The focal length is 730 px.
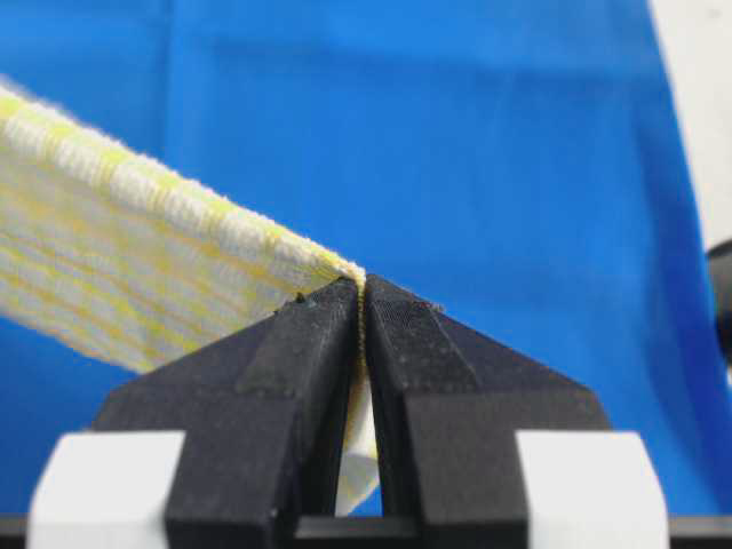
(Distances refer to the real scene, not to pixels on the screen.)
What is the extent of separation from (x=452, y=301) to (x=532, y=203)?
0.079m

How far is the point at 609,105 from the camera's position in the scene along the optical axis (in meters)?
0.433

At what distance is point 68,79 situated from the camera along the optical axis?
34.6 centimetres

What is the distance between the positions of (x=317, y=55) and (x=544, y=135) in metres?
0.135

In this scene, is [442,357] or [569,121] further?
[569,121]

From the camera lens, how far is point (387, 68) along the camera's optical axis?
0.399 metres

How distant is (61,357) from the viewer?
0.964ft

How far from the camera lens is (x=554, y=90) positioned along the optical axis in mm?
427

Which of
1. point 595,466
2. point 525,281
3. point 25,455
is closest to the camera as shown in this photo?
point 595,466

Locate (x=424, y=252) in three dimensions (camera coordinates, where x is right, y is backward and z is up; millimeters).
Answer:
(36, -361, 9)

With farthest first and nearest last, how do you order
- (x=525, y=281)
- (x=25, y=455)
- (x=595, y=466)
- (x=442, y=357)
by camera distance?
(x=525, y=281) > (x=25, y=455) > (x=442, y=357) > (x=595, y=466)

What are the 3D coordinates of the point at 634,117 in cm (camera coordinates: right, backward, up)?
(16.9, -43.5, 9.2)

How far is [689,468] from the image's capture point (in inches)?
13.94

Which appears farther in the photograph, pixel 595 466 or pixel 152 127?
pixel 152 127

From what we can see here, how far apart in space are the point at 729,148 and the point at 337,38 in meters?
0.254

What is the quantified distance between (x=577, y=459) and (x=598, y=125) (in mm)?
390

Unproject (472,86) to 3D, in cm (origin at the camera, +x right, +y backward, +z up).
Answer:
(6.8, -41.1, 10.4)

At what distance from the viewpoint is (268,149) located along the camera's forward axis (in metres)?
0.358

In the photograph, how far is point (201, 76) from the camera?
364mm

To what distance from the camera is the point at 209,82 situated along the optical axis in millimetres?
364

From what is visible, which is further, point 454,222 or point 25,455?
point 454,222

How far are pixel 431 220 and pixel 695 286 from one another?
0.156 metres
